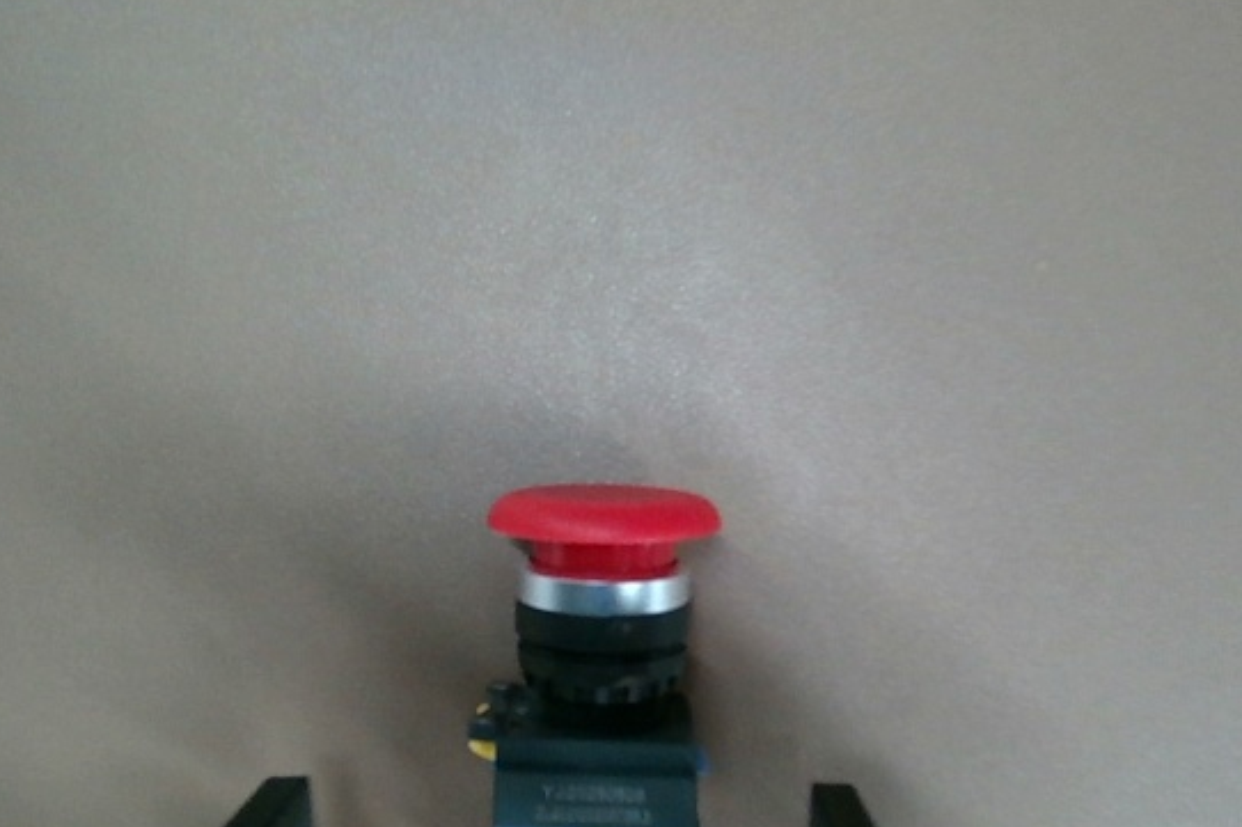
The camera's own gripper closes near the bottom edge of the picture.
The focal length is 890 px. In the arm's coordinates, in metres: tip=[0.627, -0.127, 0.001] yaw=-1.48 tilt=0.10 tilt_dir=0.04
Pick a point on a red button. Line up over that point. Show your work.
Red button: pixel (585, 530)
Spot straight below the gripper: (570, 809)
Error right in the picture ≈ 0.005 m
Error up in the picture ≈ 0.054 m
Picture right, in the arm's axes = (cos(yaw), sin(yaw)) = (cos(-1.48), sin(-1.48)) = (0.091, -0.996)
Picture up, in the arm's axes = (-sin(yaw), cos(yaw)) = (0.996, 0.091)
Move = error right × picture right + error up × picture up = 0.005 × (0.091, -0.996) + 0.054 × (0.996, 0.091) = (0.054, 0.000) m
New position = tip + move = (0.627, -0.127) + (0.054, 0.000) = (0.681, -0.127) m
Distance to move = √(0.054² + 0.000²) = 0.054 m
Lined up before moving (within 0.02 m)? 0.054 ≥ 0.02, so no
